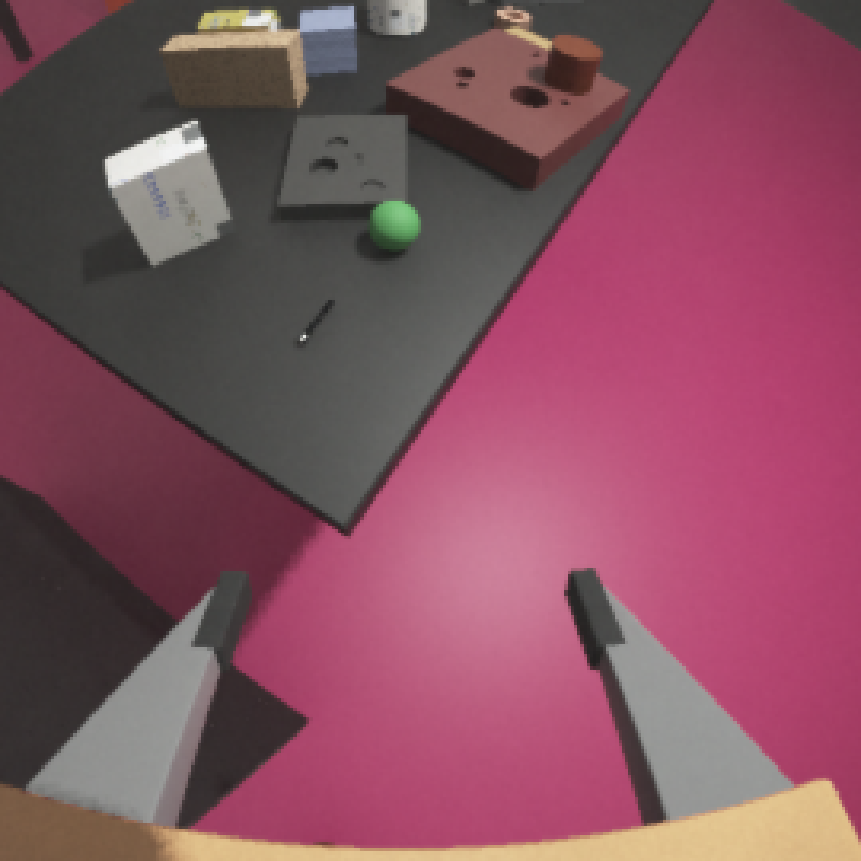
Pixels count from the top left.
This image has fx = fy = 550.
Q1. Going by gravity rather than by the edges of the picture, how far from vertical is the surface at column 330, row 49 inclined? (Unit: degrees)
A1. 0

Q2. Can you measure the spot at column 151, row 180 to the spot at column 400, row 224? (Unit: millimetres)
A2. 177

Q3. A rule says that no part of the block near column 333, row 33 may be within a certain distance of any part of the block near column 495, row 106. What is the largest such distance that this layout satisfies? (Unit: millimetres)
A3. 81

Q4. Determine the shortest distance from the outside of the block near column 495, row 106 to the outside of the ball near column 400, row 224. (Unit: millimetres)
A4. 105

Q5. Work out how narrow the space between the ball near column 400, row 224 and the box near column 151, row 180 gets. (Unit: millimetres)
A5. 109

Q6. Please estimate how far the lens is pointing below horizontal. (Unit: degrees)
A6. 68

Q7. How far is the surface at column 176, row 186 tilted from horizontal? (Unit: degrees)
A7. 90

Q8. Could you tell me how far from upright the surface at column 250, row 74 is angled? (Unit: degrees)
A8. 0

